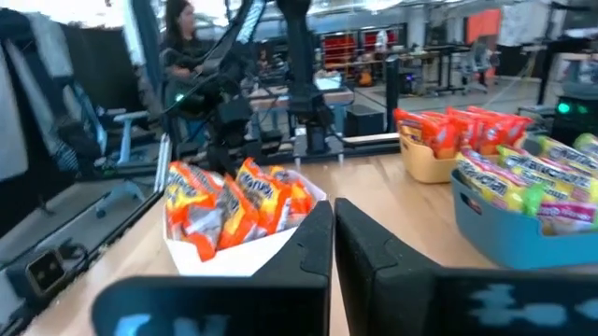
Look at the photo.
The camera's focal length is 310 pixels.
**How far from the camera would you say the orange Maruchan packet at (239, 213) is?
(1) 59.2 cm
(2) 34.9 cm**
(2)

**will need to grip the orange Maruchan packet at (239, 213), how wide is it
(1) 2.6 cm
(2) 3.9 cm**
(2)

